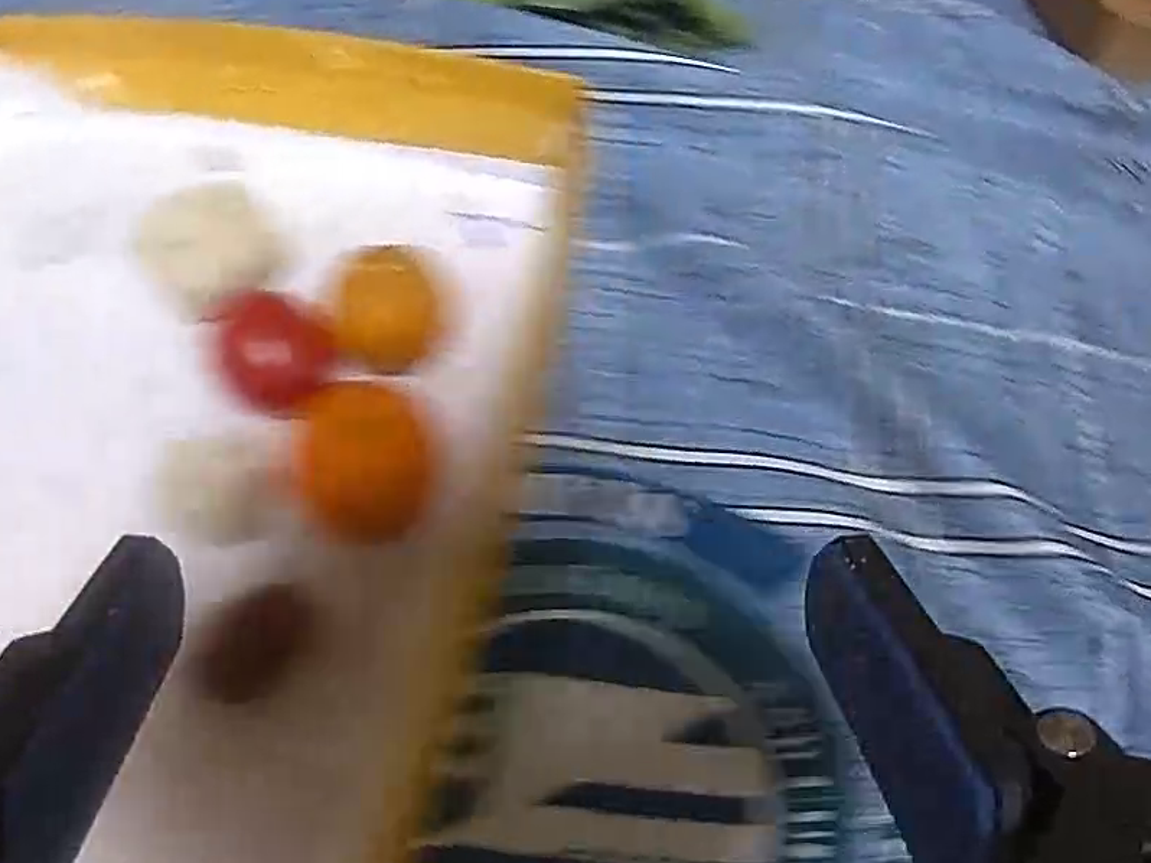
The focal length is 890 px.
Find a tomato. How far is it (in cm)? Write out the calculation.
Pixel: (276, 349)
Edge pixels: (222, 381), (321, 316)
Size in the image = √((321 - 222)² + (381 - 316)²) = 118 px
Physical size ≈ 2.8 cm
Distance = focal length · physical size / size in the image = 890 · 2.8 / 118 = 21.1 cm
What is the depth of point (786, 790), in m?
0.155
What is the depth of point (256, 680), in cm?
16.9
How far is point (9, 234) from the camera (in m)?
0.257
